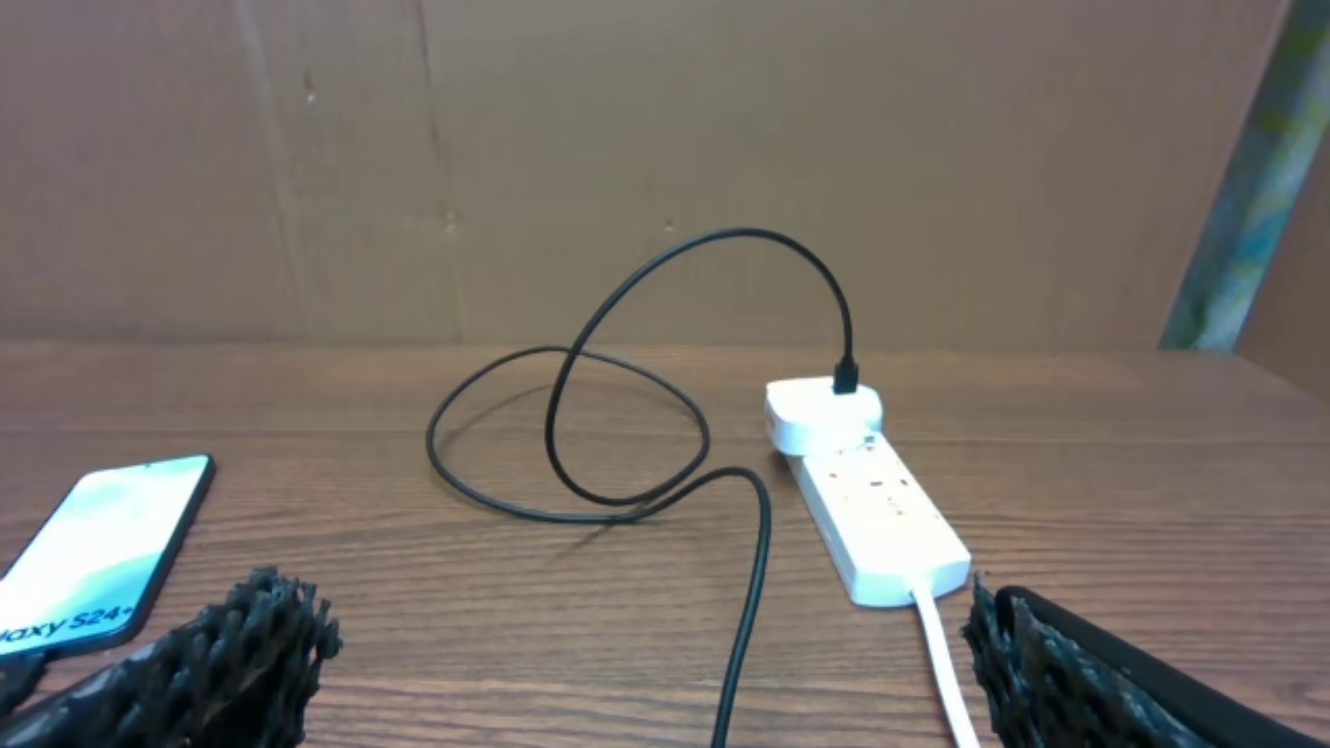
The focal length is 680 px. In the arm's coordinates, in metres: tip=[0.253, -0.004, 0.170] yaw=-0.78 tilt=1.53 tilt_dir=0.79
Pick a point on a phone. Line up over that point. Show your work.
Phone: at (94, 551)
Spot straight below the gripper: below the picture
Gap right in the picture ≈ -0.304 m
Gap up in the picture ≈ 0.207 m
Picture right, in the arm's axes = (cos(yaw), sin(yaw)) = (cos(-0.78), sin(-0.78)) = (0.711, -0.703)
Picture up, in the arm's axes = (-sin(yaw), cos(yaw)) = (0.703, 0.711)
Move = gap right × picture right + gap up × picture up = -0.304 × (0.711, -0.703) + 0.207 × (0.703, 0.711) = (-0.071, 0.361) m
Target = tip + move = (0.253, -0.004) + (-0.071, 0.361) = (0.182, 0.357) m
Distance to move = √((-0.071)² + 0.361²) = 0.368 m
Lined up already (within 0.02 m)? 0.368 ≥ 0.02, so no
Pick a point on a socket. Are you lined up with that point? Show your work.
Socket: at (867, 499)
Spot straight below the gripper: below the picture
Gap right in the picture ≈ 0.117 m
Gap up in the picture ≈ 0.239 m
Picture right, in the arm's axes = (cos(yaw), sin(yaw)) = (cos(-0.78), sin(-0.78)) = (0.711, -0.703)
Picture up, in the arm's axes = (-sin(yaw), cos(yaw)) = (0.703, 0.711)
Move = gap right × picture right + gap up × picture up = 0.117 × (0.711, -0.703) + 0.239 × (0.703, 0.711) = (0.251, 0.088) m
Target = tip + move = (0.253, -0.004) + (0.251, 0.088) = (0.504, 0.084) m
Distance to move = √(0.251² + 0.088²) = 0.266 m
Lined up (within 0.02 m)? 0.266 ≥ 0.02, so no
